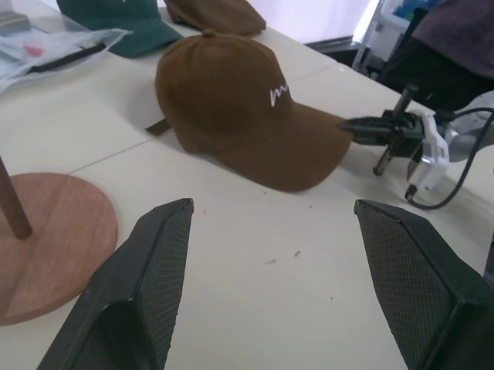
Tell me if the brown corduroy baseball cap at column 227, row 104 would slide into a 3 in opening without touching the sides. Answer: nope
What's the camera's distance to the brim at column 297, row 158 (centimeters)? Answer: 36.8
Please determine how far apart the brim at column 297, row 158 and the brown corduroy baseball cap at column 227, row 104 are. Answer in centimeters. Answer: 10.5
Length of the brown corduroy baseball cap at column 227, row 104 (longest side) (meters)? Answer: 0.256
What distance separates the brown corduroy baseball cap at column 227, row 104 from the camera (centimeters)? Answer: 34.8
